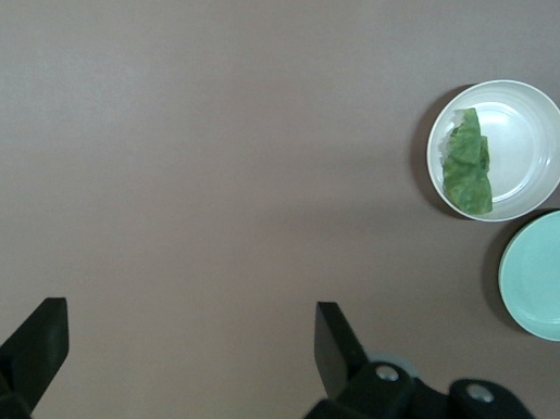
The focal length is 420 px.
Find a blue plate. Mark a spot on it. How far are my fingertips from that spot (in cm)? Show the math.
Where the fingertips would meet: at (192, 322), depth ≈ 16.4 cm
Blue plate: at (531, 275), depth ≈ 60.9 cm
Forward = object depth - fingertip depth = 60.9 - 16.4 = 44.5 cm
Right of the fingertips ≈ 46.6 cm
Down from the fingertips ≈ 10.1 cm
Total distance = √(forward² + right² + down²) = √(44.5² + 46.6² + 10.1²) = 65.2 cm
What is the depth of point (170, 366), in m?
0.631
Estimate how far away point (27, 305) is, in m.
0.622
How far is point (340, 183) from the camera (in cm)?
60.4
